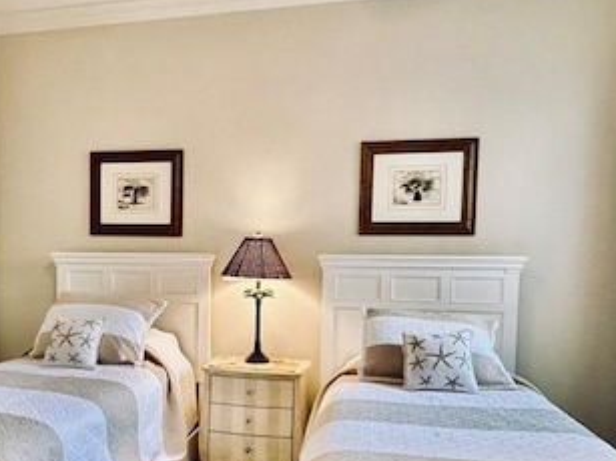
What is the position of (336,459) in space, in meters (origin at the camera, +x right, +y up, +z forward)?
(0.07, -0.64, 1.45)

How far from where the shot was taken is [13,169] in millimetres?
3496

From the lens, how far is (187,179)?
336 cm

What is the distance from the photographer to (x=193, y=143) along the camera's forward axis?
336 centimetres

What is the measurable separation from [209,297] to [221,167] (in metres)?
0.79

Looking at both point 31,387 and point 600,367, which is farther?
point 600,367

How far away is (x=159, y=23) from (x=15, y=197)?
146cm

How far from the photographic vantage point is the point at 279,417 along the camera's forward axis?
2.72 meters

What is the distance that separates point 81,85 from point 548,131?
9.07 feet

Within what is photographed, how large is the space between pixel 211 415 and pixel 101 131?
193 centimetres

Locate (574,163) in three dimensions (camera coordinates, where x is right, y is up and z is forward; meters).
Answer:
(1.37, 0.32, 3.12)

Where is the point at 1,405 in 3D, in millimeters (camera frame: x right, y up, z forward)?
(-1090, -621, 1760)

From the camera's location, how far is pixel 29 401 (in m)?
1.84

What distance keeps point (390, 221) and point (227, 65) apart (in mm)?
1343

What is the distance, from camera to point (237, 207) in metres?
3.30

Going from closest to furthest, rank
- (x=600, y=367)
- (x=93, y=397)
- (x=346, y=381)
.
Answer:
(x=93, y=397) → (x=346, y=381) → (x=600, y=367)

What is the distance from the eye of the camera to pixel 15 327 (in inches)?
135

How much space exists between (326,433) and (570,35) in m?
2.54

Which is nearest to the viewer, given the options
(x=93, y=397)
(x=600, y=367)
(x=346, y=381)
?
(x=93, y=397)

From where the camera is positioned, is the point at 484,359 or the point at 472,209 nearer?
the point at 484,359

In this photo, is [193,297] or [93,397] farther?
[193,297]

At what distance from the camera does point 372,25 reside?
10.8 feet

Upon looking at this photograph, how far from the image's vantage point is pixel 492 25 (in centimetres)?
322
